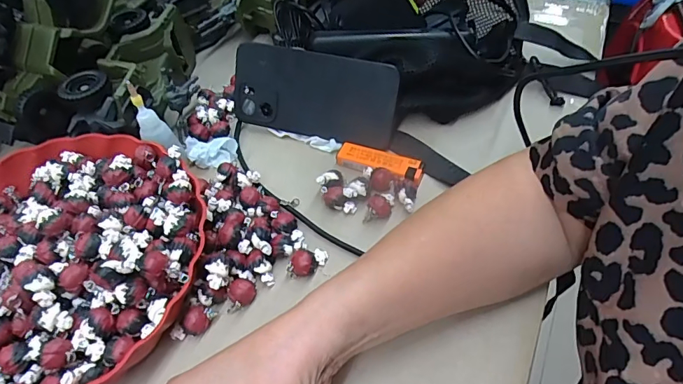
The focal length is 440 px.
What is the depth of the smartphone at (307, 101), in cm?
42.8
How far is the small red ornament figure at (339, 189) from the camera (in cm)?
38.4
